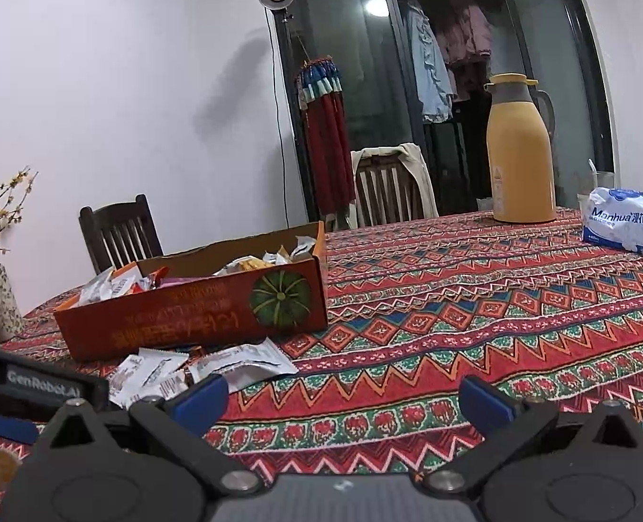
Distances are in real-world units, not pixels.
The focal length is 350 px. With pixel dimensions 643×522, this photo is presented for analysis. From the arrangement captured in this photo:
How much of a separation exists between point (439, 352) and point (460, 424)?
0.080 metres

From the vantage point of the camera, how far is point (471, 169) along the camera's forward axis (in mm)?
3403

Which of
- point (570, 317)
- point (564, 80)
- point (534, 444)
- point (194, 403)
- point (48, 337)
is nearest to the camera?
point (534, 444)

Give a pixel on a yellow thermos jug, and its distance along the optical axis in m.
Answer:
(522, 151), 0.575 m

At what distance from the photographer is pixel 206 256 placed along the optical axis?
0.536m

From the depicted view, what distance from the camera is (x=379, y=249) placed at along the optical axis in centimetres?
59.5

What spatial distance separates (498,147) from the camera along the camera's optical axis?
2.005 feet

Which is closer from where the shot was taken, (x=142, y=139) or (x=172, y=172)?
(x=142, y=139)

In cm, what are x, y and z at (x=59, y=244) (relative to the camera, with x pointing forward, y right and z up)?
(84.7, -79.0, 7.0)

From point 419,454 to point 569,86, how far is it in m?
2.802

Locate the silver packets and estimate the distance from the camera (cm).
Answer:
(244, 362), 25.6 cm

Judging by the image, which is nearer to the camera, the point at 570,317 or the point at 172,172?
the point at 570,317

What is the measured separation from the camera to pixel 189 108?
1.916m

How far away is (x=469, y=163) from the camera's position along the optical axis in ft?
11.099

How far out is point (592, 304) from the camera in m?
0.256

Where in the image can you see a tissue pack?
[626, 220]

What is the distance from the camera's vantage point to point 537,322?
0.255 meters

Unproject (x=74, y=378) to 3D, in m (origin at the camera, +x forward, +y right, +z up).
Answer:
(0.115, -0.105, -0.046)

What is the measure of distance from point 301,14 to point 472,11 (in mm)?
1419
